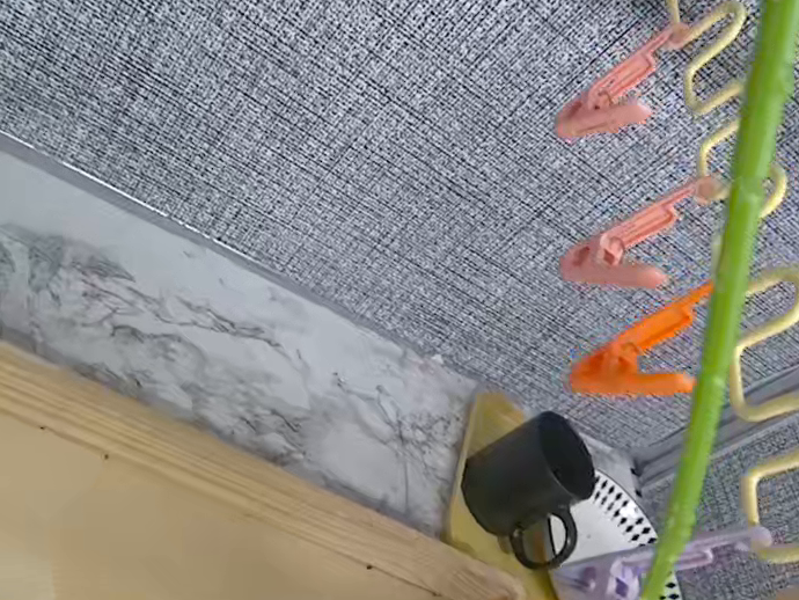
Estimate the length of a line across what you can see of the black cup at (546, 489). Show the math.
Real span ≈ 11.2 cm
Opposite edges: (484, 528), (592, 462)
Span in pixels = sqrt((592 - 484)^2 + (528 - 462)^2) = 127 px
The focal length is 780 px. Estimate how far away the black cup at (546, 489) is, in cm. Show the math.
Distance from the camera = focal length * real span / span in pixels = 780 * 11.2 / 127 = 68.8 cm
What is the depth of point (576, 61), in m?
0.608
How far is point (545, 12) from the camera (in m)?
0.578
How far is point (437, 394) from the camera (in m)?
0.788
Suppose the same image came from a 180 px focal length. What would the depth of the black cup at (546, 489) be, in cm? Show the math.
Distance from the camera = focal length * real span / span in pixels = 180 * 11.2 / 127 = 15.9 cm
